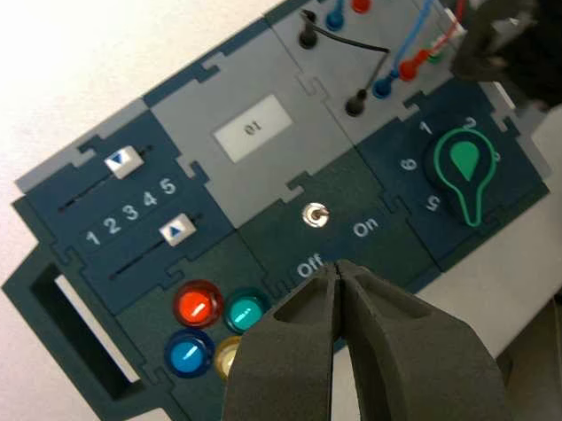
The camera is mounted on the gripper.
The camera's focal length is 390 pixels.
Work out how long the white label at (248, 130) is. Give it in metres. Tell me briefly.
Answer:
About 0.049 m.
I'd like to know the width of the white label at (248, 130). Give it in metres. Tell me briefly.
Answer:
The white label at (248, 130): about 0.025 m.
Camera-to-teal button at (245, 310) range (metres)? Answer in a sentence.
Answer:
Its depth is about 0.254 m.
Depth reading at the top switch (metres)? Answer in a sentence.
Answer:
It's roughly 0.241 m from the lens.
